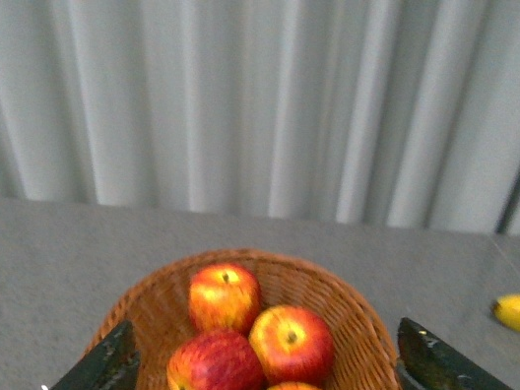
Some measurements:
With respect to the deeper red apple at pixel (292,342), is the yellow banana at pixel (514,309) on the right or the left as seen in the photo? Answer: right
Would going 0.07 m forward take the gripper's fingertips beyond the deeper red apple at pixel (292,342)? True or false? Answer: False.
